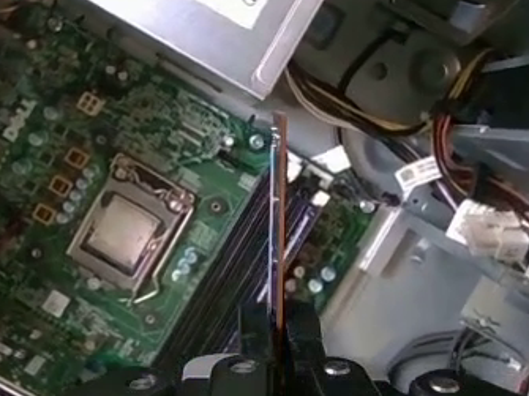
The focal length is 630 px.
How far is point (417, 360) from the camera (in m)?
0.371
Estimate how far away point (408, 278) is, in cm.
37.3
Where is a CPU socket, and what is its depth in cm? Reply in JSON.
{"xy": [136, 218], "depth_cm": 35.1}
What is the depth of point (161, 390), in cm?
10.5
